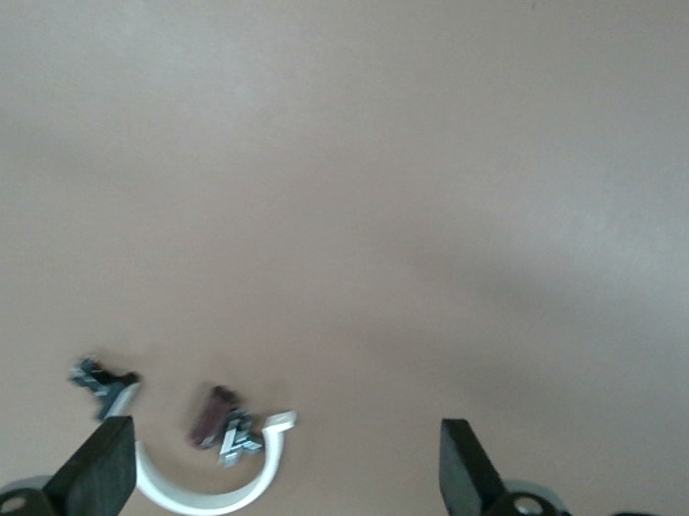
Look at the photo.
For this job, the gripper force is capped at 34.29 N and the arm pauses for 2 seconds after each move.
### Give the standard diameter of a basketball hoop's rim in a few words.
18 inches (about 46 cm)

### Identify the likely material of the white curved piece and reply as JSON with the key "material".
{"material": "plastic"}

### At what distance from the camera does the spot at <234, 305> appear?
Seen from the camera, the spot at <234, 305> lies at a depth of 20.5 inches.

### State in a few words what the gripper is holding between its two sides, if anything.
Nothing, it is open

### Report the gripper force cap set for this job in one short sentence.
The gripper force is capped at 34.29 N.

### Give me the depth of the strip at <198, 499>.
The strip at <198, 499> is at a depth of 22.0 inches.

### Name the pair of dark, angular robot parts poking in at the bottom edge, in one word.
Fingers

